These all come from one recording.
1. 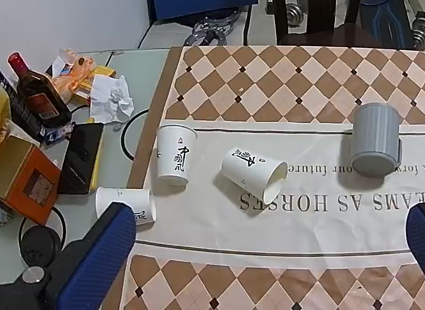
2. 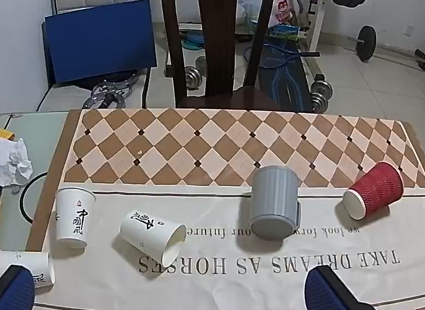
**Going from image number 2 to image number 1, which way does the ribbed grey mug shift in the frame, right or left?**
right

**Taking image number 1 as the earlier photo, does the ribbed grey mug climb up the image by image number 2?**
no

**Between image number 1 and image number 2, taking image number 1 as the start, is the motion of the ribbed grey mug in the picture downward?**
yes

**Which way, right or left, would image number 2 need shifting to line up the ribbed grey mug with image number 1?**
right

